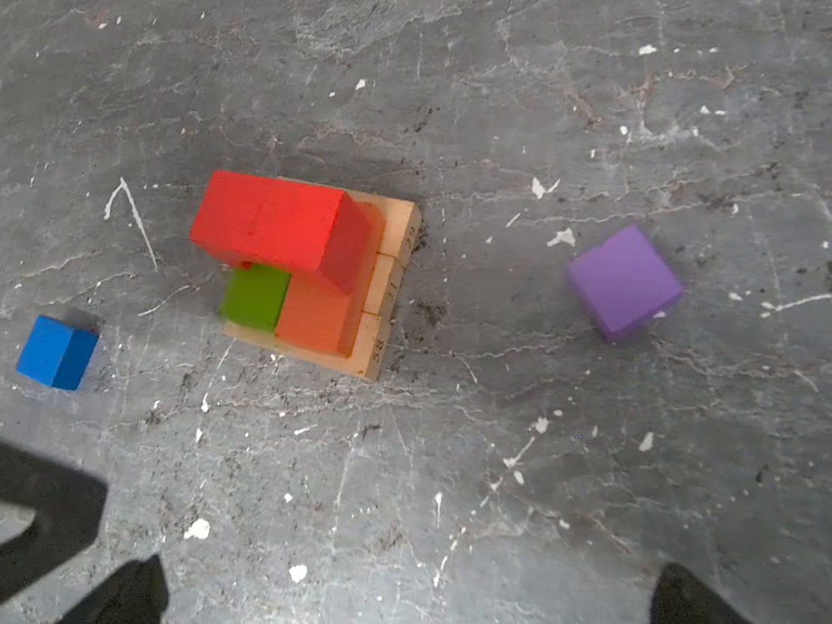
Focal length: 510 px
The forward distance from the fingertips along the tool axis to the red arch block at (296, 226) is four inches.
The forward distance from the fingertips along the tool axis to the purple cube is four inches.
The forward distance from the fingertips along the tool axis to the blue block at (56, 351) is six inches.
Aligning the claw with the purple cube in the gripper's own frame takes three inches right and zero inches up.
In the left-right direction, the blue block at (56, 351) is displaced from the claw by seven inches left.
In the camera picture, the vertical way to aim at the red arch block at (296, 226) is up.
